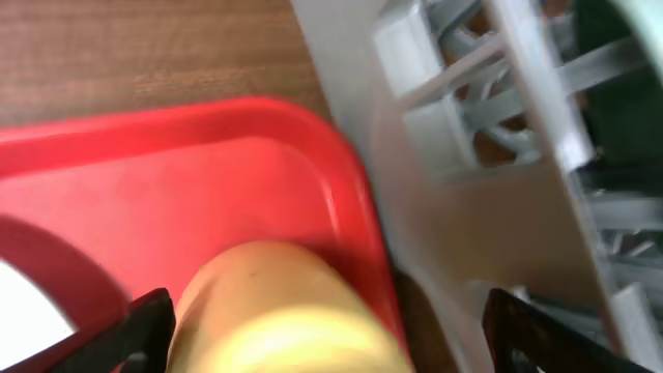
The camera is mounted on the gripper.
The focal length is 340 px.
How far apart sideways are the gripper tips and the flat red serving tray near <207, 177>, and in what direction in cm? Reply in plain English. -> Lining my fingers up with the flat red serving tray near <207, 177> takes a sideways move of 5.4 centimeters to the left.
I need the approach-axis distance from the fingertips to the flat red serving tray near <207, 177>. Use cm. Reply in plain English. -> The forward offset of the flat red serving tray near <207, 177> from the gripper's fingertips along the gripper's axis is 6.3 centimeters.
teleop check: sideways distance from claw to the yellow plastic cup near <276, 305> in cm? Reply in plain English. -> I need to move sideways to line up with the yellow plastic cup near <276, 305>, and the move is 1.2 centimeters to the left.
